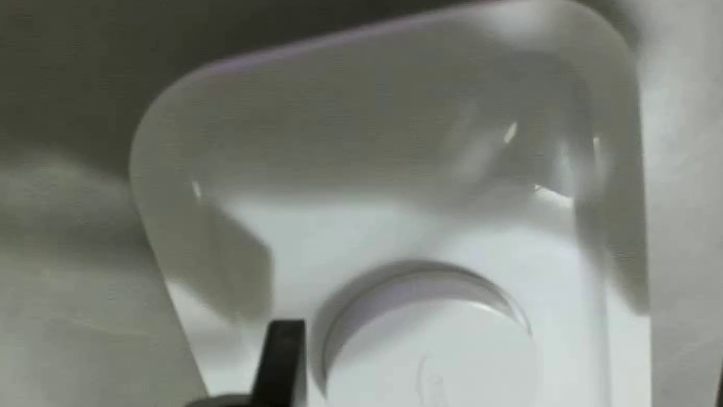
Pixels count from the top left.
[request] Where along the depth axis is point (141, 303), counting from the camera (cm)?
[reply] Somewhere near 21.2 cm.
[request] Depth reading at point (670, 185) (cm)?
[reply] Somewhere near 20.3 cm.
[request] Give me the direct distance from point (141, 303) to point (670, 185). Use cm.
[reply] Close to 14.6 cm.
